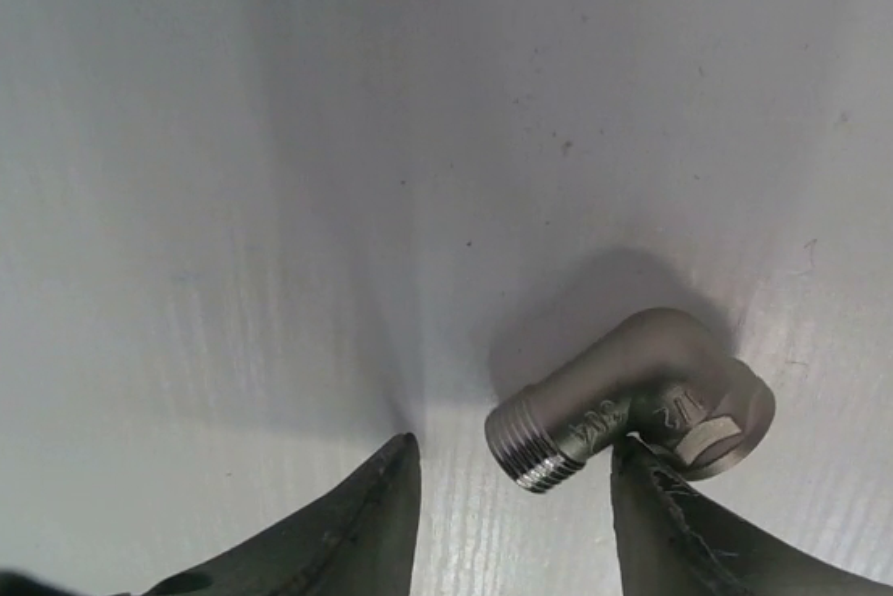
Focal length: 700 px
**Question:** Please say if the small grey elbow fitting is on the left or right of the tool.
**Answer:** Right.

